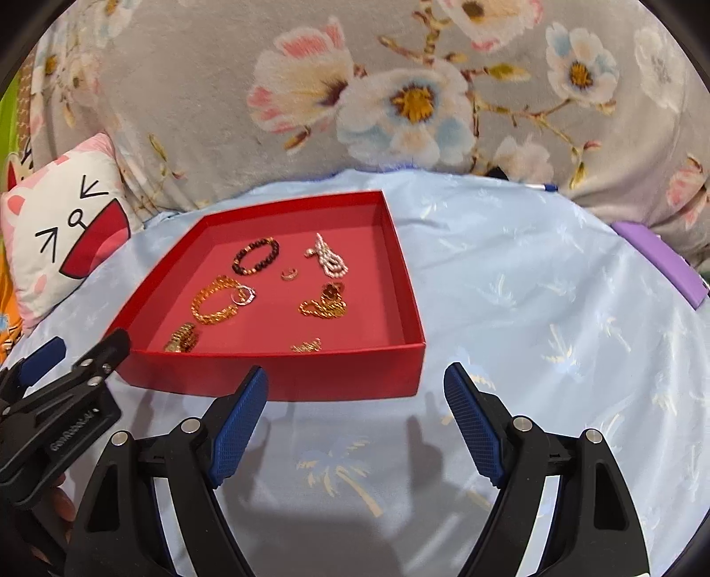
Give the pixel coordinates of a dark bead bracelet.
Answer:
[256,256]

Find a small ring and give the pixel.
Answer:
(289, 274)

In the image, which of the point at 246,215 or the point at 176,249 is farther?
the point at 246,215

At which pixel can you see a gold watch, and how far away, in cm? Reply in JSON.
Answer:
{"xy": [182, 340], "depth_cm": 19.2}

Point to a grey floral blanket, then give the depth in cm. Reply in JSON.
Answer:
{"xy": [400, 89], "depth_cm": 32.0}

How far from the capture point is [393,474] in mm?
124

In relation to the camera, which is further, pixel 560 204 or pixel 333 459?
pixel 560 204

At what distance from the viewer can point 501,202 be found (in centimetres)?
32.2

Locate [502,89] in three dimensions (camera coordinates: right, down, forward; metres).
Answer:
(0.226, -0.325, 0.289)

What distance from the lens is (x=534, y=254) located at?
26.2cm

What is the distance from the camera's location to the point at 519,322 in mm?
199

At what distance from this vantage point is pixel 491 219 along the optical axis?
0.307 m

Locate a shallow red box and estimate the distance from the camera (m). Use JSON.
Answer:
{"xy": [284, 373], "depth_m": 0.142}

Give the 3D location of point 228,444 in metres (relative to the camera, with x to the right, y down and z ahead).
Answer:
(-0.039, 0.045, 0.069)

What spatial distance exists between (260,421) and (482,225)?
31.0 centimetres

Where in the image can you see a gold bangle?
[213,301]

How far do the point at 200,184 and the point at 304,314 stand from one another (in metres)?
0.421

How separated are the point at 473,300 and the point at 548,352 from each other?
0.266ft

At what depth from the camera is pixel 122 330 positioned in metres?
0.120

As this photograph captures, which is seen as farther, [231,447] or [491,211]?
[491,211]

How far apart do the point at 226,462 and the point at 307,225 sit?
1.008 ft

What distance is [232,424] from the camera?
0.074m

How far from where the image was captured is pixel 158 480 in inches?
4.38
